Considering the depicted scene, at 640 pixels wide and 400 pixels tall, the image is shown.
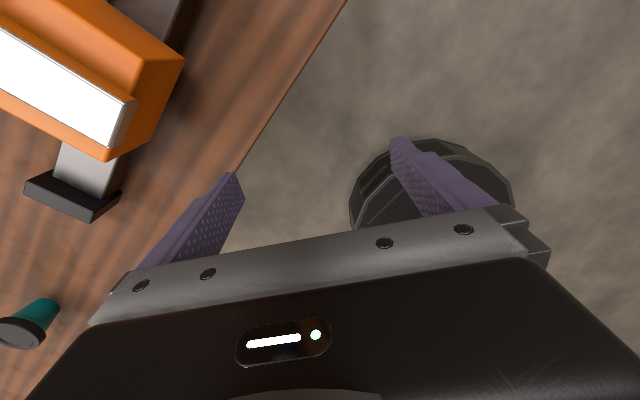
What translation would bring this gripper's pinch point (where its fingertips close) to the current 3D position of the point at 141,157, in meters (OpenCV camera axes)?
(-0.154, -0.017, 0.043)

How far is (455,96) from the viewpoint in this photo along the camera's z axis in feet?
3.161

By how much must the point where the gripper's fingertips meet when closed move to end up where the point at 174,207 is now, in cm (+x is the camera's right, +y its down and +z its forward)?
(-14.0, 2.9, 6.9)

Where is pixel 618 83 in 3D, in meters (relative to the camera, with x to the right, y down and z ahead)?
(1.114, -0.435, 0.953)

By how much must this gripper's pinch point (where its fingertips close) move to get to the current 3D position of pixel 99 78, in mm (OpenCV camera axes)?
(-106, -40, -56)

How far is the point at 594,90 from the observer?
963 mm

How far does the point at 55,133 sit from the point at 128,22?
0.077 metres

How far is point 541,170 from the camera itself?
3.683ft

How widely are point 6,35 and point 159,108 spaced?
0.071 meters

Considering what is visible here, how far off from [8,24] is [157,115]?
74 mm

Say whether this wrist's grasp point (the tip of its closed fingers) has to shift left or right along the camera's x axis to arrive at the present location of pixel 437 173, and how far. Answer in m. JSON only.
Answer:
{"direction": "right", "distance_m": 0.058}

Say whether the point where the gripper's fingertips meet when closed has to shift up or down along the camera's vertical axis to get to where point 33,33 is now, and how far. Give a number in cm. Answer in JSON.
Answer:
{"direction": "up", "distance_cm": 5.8}

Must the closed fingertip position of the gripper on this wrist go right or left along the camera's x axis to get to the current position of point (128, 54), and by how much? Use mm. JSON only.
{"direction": "left", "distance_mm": 90}

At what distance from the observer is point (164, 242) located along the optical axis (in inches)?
4.51

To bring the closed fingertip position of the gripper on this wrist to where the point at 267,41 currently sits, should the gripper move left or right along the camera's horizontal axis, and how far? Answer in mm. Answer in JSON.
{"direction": "left", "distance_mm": 34}

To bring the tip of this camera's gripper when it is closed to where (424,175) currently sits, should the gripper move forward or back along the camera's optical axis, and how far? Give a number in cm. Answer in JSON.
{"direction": "back", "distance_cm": 6.5}

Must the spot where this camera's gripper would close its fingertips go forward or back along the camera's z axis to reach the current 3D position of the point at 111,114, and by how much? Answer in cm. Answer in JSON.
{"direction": "back", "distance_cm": 5.5}

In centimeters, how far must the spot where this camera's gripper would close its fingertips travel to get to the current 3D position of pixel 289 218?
105.0

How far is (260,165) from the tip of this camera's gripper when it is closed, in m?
0.941

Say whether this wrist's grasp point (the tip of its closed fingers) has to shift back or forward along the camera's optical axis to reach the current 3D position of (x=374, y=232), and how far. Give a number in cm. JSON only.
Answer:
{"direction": "back", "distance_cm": 11.1}
